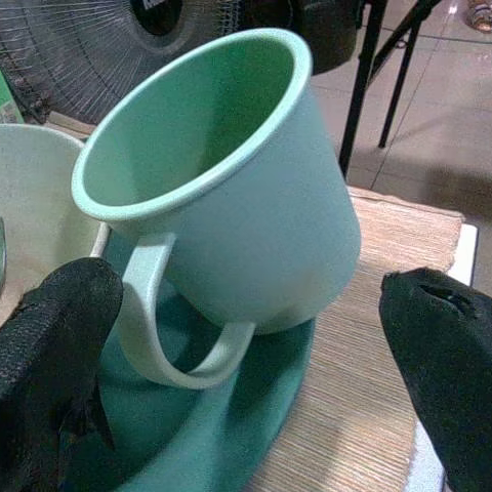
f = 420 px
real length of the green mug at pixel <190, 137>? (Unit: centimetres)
10.0 cm
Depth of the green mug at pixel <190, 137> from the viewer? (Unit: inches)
6.4 in
